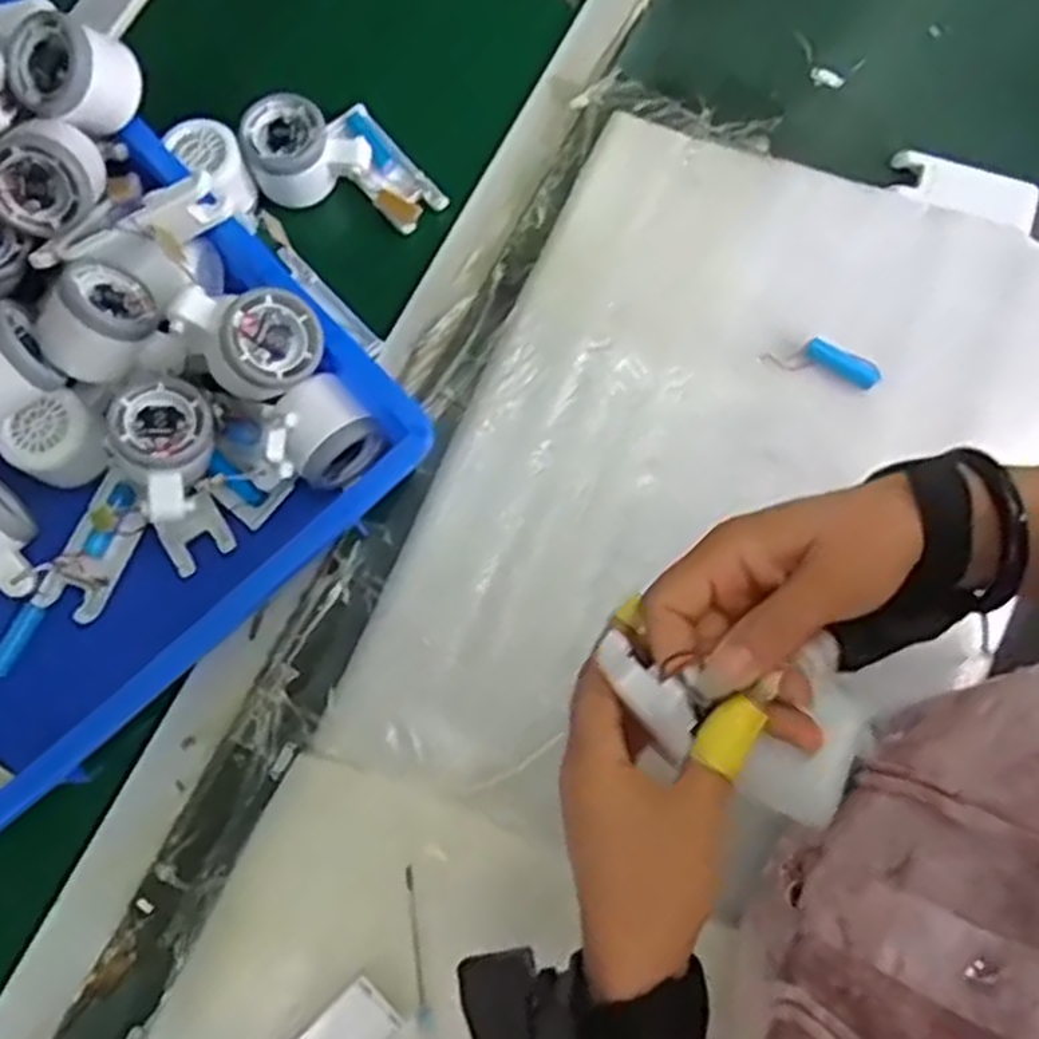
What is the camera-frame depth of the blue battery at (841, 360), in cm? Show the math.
Edge pixels: (804, 345), (879, 382)
Real span parallel to the image plane: about 5.5 cm
Span in the image = sqrt((879 - 804)^2 + (382 - 345)^2) = 84 px
Focal length: about 920 px
Depth = focal length * real span / span in the image = 920 * 5.5 / 84 = 60.2 cm
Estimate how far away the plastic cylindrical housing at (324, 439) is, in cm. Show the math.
Edge pixels: (281, 397), (355, 479)
Real span parallel to the image plane: about 6.9 cm
Span in the image = sqrt((355 - 281)^2 + (479 - 397)^2) = 110 px
Depth = focal length * real span / span in the image = 920 * 6.9 / 110 = 57.7 cm
